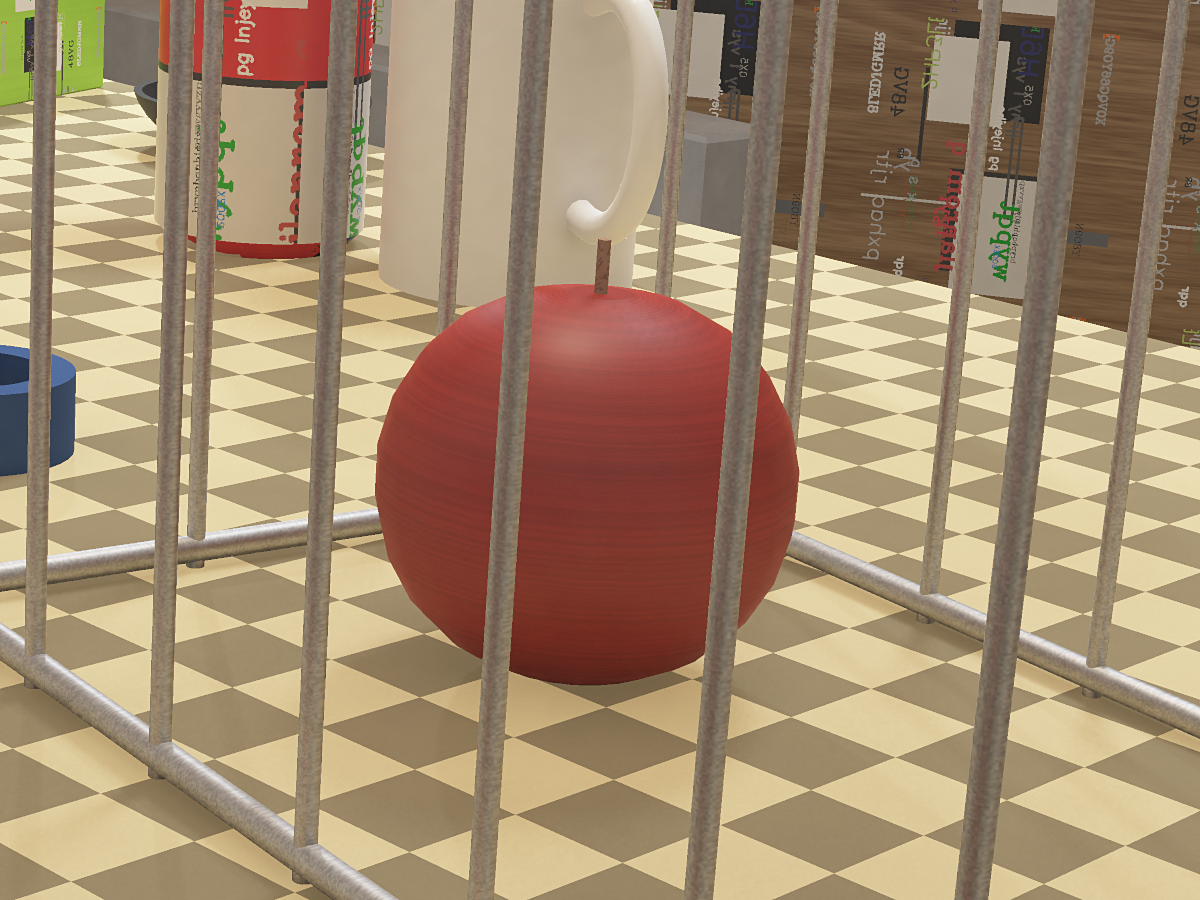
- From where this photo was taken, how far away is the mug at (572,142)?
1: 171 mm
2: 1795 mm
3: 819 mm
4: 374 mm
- 3: 819 mm
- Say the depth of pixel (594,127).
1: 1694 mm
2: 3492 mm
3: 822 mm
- 3: 822 mm
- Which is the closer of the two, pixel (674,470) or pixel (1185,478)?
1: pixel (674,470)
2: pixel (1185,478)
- 1: pixel (674,470)
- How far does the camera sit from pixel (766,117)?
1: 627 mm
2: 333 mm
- 2: 333 mm
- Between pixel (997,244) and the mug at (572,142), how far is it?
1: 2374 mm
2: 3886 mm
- 1: 2374 mm
